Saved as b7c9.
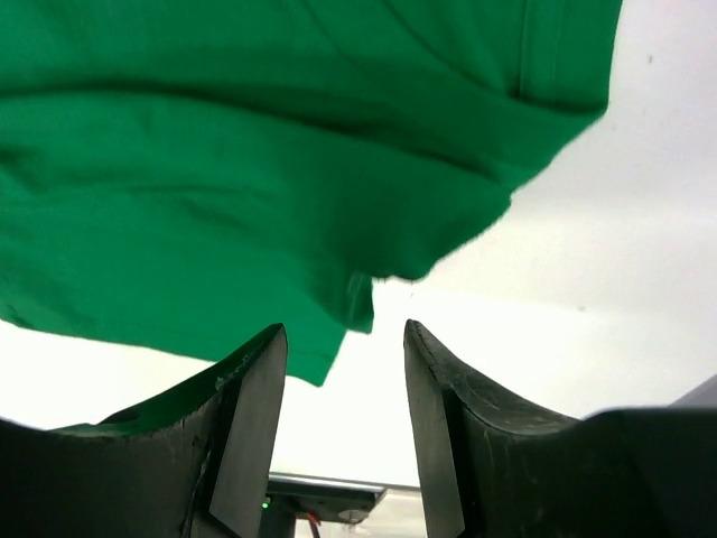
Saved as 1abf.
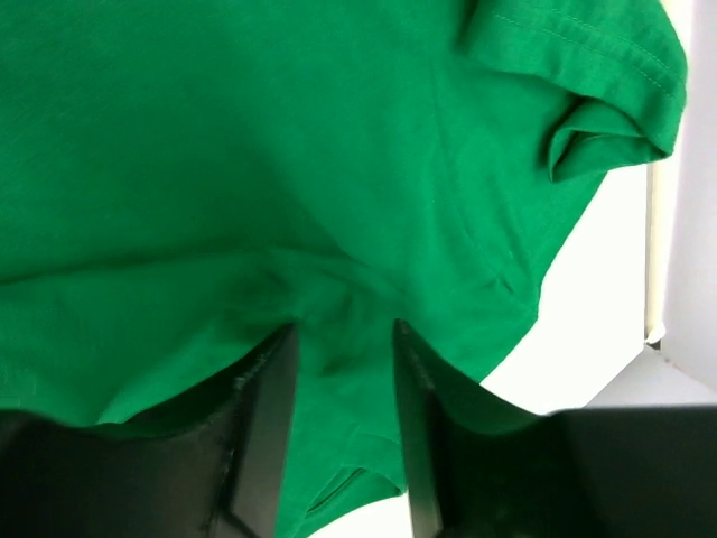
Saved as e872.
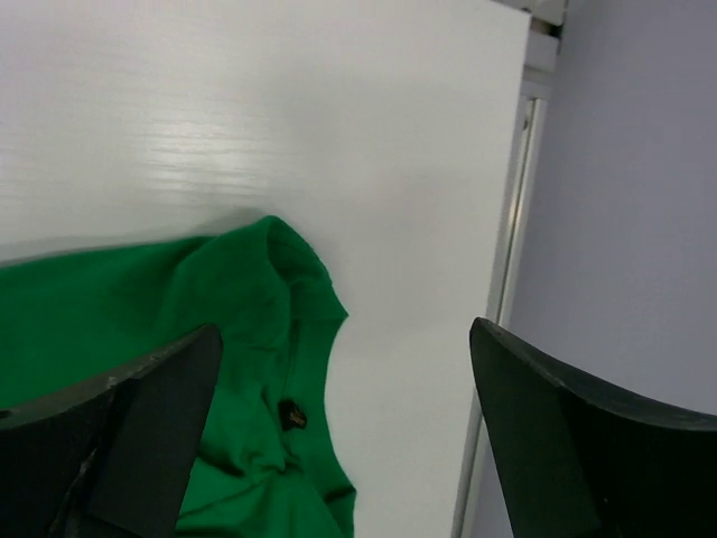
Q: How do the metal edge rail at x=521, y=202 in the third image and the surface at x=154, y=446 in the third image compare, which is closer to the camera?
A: surface at x=154, y=446 in the third image
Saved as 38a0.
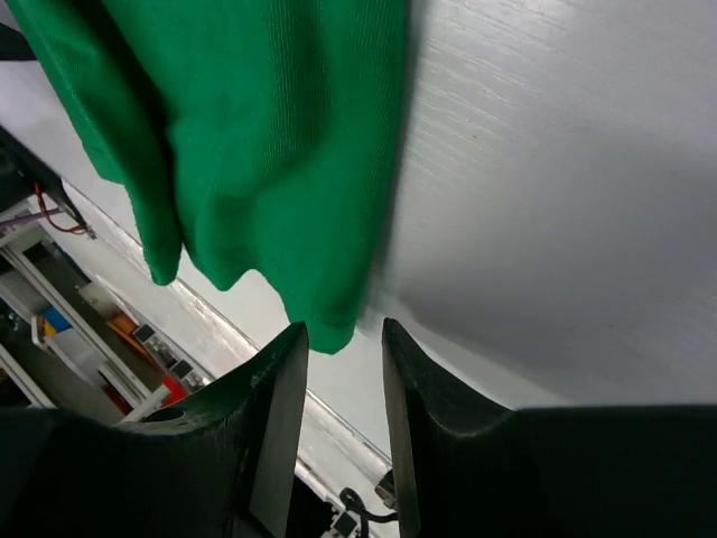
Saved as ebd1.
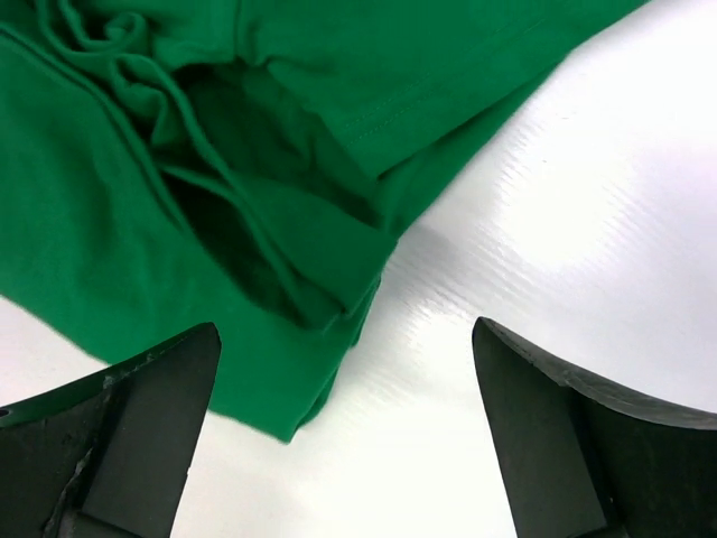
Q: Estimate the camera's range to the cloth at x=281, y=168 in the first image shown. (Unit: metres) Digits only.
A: 0.160
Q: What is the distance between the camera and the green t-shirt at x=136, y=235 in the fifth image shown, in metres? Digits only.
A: 0.199
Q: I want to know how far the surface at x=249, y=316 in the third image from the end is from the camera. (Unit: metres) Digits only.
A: 0.204
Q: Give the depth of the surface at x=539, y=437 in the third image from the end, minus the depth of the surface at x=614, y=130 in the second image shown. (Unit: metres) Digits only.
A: -0.077
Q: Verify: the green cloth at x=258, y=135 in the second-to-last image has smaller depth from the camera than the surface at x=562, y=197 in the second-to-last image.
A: No
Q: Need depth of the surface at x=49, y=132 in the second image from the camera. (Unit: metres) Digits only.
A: 0.099
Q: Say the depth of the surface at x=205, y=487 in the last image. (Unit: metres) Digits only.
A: 0.287
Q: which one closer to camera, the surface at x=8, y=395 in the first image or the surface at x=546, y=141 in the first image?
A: surface at x=546, y=141 in the first image
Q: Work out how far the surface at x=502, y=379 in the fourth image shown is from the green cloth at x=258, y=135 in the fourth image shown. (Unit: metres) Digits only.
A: 0.103
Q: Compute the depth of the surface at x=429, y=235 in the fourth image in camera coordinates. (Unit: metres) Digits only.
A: 0.117
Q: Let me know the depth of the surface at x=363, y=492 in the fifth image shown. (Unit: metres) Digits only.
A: 0.264
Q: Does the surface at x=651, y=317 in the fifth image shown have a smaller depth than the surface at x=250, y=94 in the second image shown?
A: No
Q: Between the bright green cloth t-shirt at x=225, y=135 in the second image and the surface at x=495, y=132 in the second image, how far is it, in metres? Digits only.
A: 0.100
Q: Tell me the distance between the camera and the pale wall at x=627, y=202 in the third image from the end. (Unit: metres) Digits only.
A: 0.270
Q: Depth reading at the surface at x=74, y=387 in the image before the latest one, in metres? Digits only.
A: 2.041
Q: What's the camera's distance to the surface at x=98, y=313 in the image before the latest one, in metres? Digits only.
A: 2.274
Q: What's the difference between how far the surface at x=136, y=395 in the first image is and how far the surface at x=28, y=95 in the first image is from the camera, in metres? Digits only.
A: 0.147
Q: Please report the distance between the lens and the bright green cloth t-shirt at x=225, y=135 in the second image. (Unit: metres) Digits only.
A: 0.120
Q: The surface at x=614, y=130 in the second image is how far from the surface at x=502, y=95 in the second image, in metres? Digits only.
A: 0.049
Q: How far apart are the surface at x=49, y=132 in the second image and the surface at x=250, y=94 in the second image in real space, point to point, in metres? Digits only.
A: 0.048
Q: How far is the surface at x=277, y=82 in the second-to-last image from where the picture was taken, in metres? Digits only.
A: 0.097
